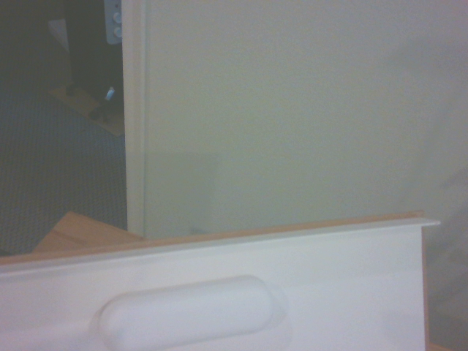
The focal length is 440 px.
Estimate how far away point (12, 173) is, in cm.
184.6
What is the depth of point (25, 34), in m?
2.68
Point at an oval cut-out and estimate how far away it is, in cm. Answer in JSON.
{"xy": [190, 319], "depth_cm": 32.0}
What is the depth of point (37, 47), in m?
2.60
